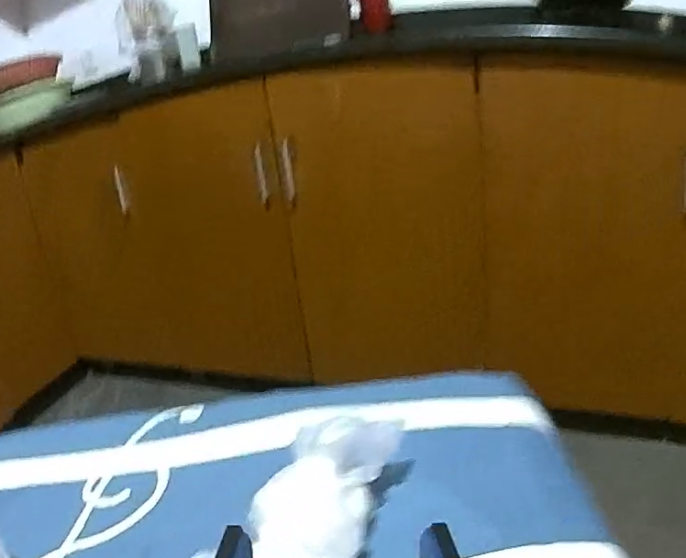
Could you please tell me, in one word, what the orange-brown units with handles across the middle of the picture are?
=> Cabinets
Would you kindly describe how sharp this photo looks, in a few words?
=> Somewhat blurry and soft
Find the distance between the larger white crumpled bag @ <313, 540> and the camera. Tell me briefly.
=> The camera is 226mm from the larger white crumpled bag @ <313, 540>.
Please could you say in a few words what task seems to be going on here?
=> Picking up a white bag
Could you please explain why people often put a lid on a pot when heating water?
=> A lid keeps the heat in, so the water boils faster.
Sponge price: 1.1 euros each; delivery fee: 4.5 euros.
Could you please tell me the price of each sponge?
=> 1.1 euros
